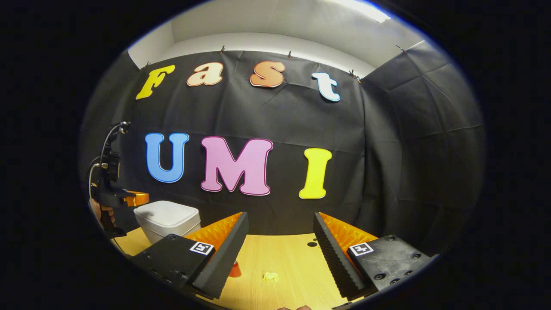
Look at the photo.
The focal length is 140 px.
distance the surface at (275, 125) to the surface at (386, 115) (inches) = 27.2
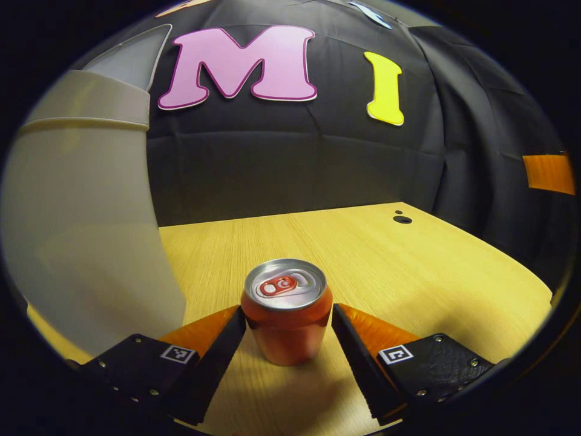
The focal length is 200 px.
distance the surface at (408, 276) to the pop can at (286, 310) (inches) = 10.3
